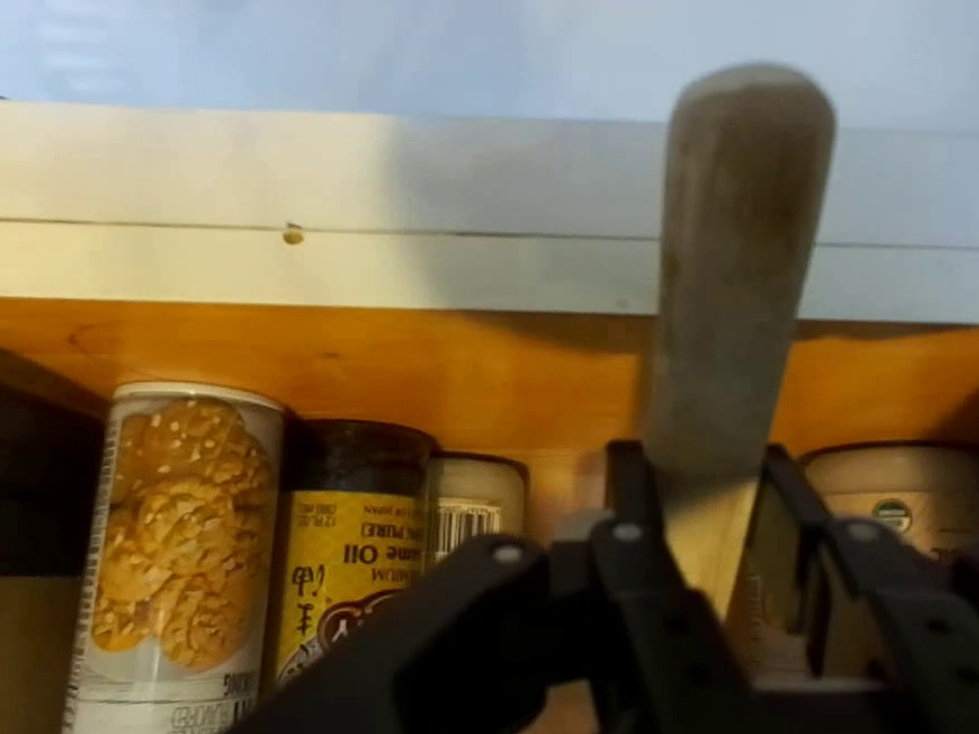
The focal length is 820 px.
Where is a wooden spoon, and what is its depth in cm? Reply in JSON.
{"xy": [739, 258], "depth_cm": 12.2}
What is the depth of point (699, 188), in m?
0.115
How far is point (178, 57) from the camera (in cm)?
54.1
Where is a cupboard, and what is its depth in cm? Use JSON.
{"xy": [268, 266], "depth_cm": 19.1}
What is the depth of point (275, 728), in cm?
8.6
